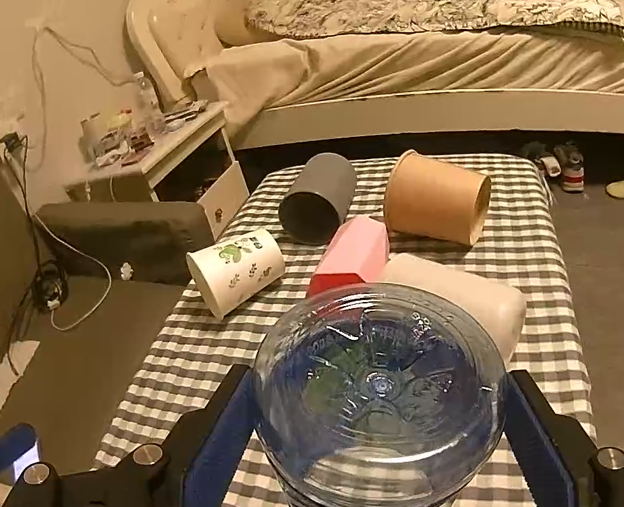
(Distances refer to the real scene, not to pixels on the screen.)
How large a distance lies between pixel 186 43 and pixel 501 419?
5.631ft

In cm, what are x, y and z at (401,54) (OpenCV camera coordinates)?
(25.7, -61.5, 115.7)

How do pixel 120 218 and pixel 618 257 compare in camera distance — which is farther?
pixel 618 257

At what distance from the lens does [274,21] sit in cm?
144.9

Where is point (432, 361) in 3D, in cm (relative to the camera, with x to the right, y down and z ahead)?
(3.3, 3.0, 10.9)

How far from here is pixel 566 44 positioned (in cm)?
94.9

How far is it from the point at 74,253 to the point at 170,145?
0.40 m

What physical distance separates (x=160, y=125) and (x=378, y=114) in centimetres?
67.8

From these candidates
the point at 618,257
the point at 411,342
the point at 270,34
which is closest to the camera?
the point at 411,342

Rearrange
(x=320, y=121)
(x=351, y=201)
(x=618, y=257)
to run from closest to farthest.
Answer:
(x=351, y=201), (x=618, y=257), (x=320, y=121)

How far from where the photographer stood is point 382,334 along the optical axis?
0.12 metres

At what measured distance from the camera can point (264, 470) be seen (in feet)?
0.88

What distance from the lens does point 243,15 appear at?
1.59m

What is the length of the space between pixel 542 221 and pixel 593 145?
4.257 ft

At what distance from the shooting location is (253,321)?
39.0 centimetres

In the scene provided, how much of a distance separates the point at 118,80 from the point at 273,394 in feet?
5.12

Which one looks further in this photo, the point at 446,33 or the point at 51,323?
the point at 446,33

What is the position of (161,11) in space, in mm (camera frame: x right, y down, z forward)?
(-618, -921, 1339)

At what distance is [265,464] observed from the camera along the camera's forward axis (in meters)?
0.27

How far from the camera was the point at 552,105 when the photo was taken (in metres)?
1.05

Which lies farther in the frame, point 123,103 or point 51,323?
point 123,103

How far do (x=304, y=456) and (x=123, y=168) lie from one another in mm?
1122

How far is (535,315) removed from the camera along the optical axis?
30.6 centimetres
